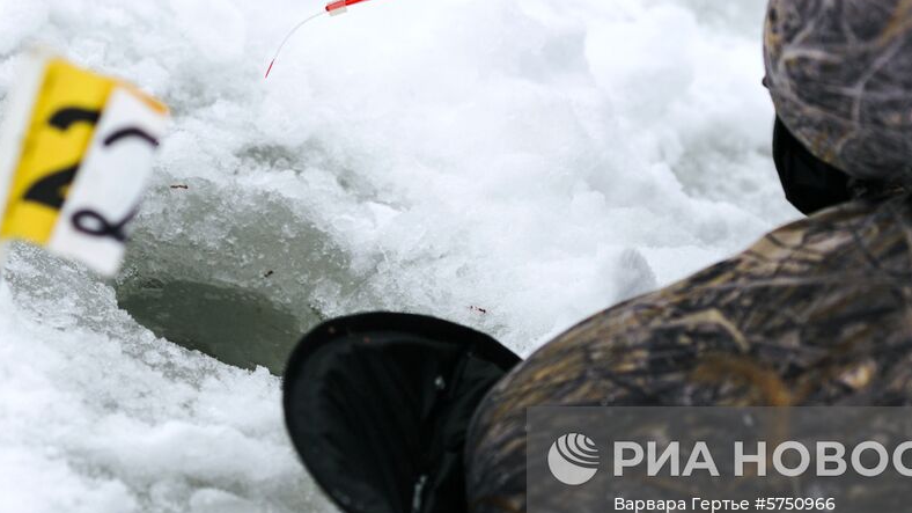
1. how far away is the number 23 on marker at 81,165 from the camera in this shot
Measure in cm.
73 cm
